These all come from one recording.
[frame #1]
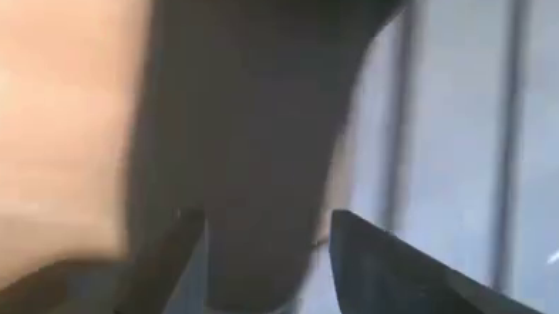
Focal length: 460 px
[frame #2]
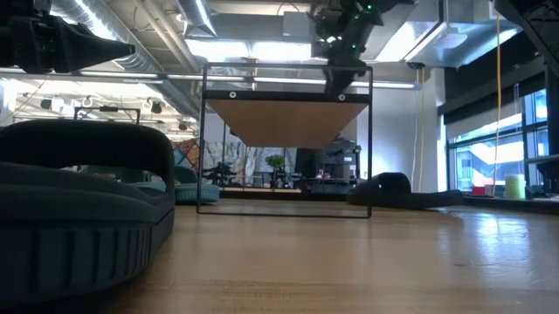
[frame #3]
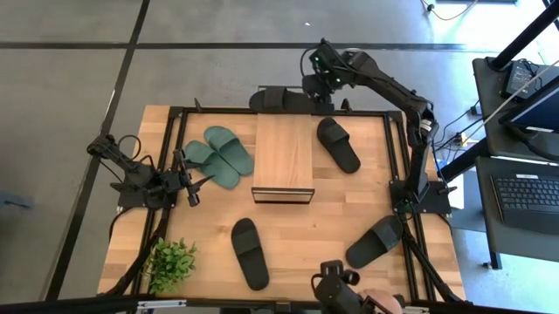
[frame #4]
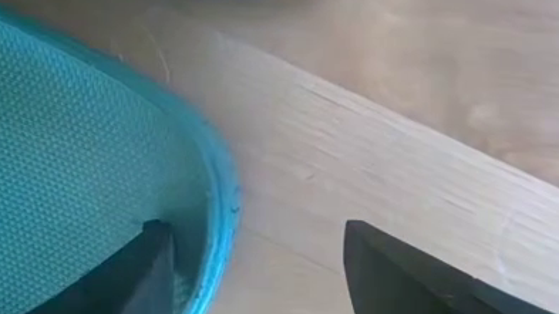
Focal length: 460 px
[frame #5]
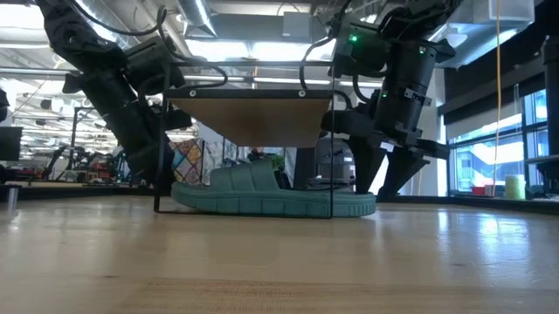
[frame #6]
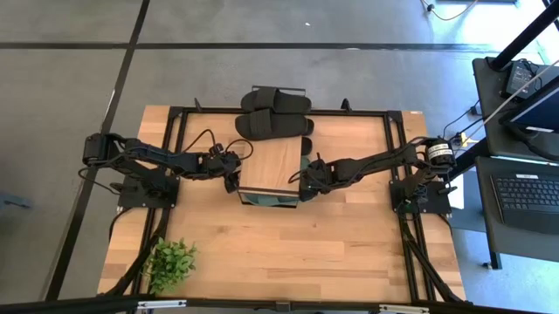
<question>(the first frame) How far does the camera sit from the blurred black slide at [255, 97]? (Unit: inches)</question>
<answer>8.5 inches.</answer>
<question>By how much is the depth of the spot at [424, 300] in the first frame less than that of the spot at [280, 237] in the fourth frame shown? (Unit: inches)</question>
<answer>2.4 inches.</answer>
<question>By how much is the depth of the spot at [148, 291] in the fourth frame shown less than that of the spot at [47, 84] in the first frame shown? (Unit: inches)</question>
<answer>3.9 inches.</answer>
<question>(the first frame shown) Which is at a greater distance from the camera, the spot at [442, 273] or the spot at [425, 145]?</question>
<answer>The spot at [425, 145].</answer>
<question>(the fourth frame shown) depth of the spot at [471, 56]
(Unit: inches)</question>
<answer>5.0 inches.</answer>
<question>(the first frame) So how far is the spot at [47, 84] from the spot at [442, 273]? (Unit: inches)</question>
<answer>6.2 inches.</answer>
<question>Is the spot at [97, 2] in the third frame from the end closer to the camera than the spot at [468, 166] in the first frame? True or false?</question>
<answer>True.</answer>
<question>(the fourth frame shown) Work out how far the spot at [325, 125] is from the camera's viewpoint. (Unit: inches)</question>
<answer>5.1 inches.</answer>
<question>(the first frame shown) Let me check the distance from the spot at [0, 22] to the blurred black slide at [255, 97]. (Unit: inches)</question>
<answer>4.3 inches.</answer>
